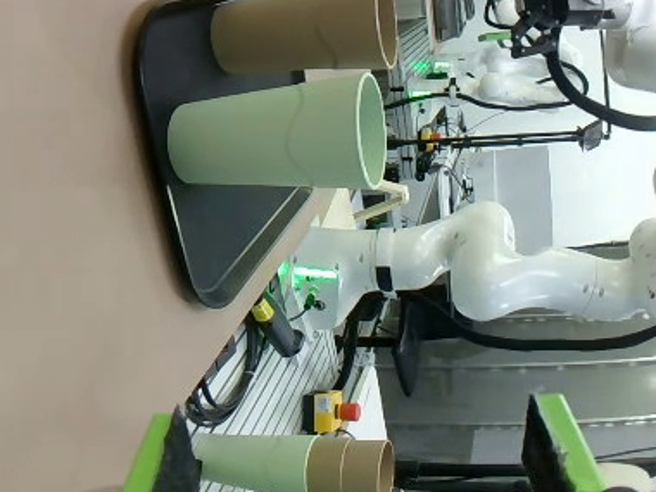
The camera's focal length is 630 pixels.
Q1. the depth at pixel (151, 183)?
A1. 46.2 cm

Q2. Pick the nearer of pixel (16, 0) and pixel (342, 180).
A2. pixel (16, 0)

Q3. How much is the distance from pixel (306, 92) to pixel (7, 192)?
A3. 21.1 cm

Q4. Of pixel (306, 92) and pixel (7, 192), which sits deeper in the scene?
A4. pixel (306, 92)

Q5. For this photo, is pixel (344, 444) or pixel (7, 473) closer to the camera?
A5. pixel (7, 473)

